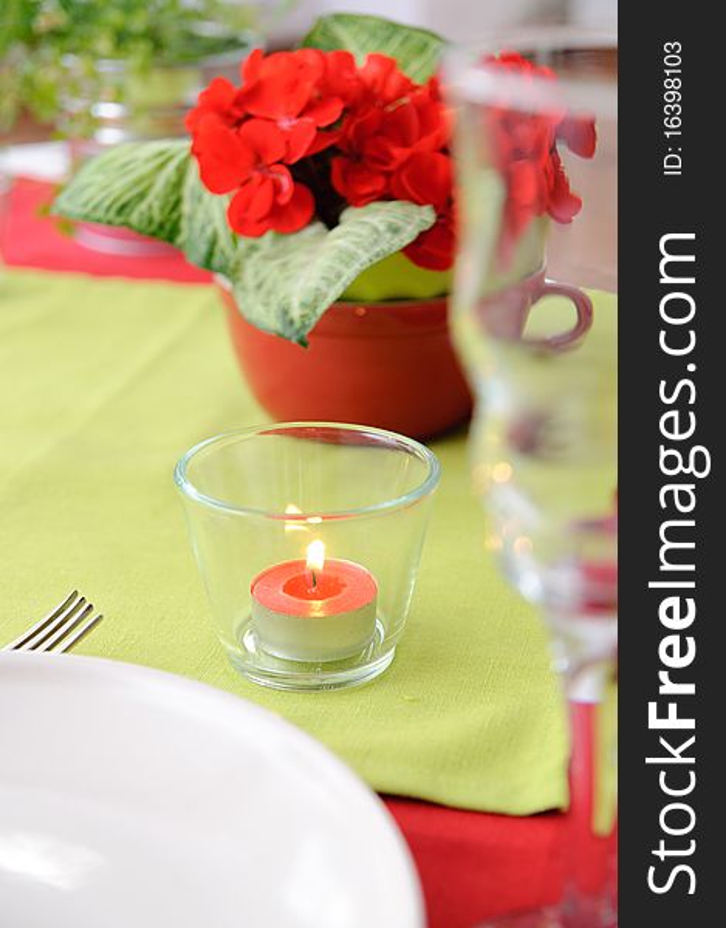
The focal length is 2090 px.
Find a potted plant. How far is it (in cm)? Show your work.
Pixel: (315, 223)
Endpoints: (245, 61), (417, 436)
Apparent size = √((417 - 245)² + (436 - 61)²) = 413 px
Real size ≈ 15.3 cm
Distance from the camera = focal length · real size / apparent size = 2090 · 15.3 / 413 = 77.4 cm
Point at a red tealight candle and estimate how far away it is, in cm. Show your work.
Pixel: (315, 608)
Endpoints: (253, 611), (375, 603)
Apparent size = √((375 - 253)² + (611 - 603)²) = 122 px
Real size ≈ 3.8 cm
Distance from the camera = focal length · real size / apparent size = 2090 · 3.8 / 122 = 65.1 cm
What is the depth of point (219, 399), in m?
0.889
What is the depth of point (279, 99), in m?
0.765
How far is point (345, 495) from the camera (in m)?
0.709
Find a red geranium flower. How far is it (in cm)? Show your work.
Pixel: (367, 147)
Endpoints: (188, 126), (590, 156)
Apparent size = √((590 - 188)² + (156 - 126)²) = 403 px
Real size ≈ 14.8 cm
Distance from the camera = focal length · real size / apparent size = 2090 · 14.8 / 403 = 76.8 cm
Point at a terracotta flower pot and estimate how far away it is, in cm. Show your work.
Pixel: (359, 367)
Endpoints: (239, 358), (465, 379)
Apparent size = √((465 - 239)² + (379 - 358)²) = 227 px
Real size ≈ 8.8 cm
Distance from the camera = focal length · real size / apparent size = 2090 · 8.8 / 227 = 81.0 cm
